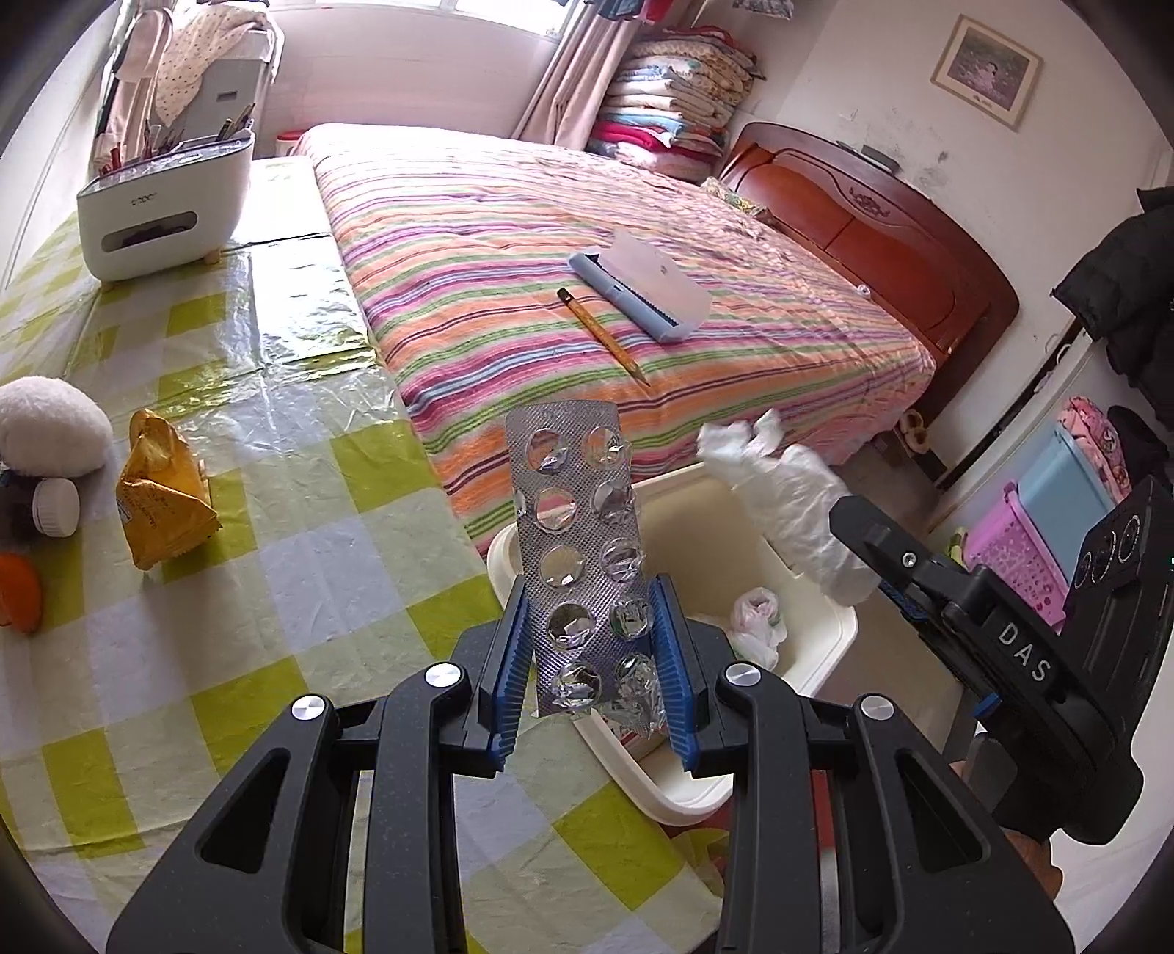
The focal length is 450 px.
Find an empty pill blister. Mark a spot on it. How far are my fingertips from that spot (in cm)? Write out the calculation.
Where the fingertips would meet: pixel (588, 600), depth ≈ 13.1 cm
Empty pill blister: pixel (579, 543), depth ≈ 11.2 cm
Forward = object depth - fingertip depth = 11.2 - 13.1 = -1.9 cm
Right of the fingertips ≈ -0.2 cm
Down from the fingertips ≈ -2.0 cm
Distance = sqrt(forward^2 + right^2 + down^2) = sqrt((-1.9)^2 + (-0.2)^2 + (-2.0)^2) = 2.8 cm
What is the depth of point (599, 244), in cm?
57.0
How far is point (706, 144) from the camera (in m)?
1.997
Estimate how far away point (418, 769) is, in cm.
5.2
